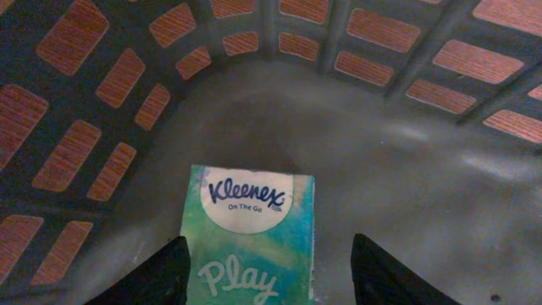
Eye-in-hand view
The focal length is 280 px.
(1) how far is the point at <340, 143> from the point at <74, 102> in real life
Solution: Approx. 11.2 cm
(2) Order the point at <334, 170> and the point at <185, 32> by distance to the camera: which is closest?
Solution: The point at <185, 32>
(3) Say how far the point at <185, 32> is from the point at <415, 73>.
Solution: Approx. 9.8 cm
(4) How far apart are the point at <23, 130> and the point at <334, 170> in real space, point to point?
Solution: Approx. 11.9 cm
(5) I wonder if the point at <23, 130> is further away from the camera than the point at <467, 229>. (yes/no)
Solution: No
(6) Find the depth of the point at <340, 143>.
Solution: Approx. 13.9 cm
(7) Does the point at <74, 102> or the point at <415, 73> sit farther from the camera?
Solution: The point at <415, 73>
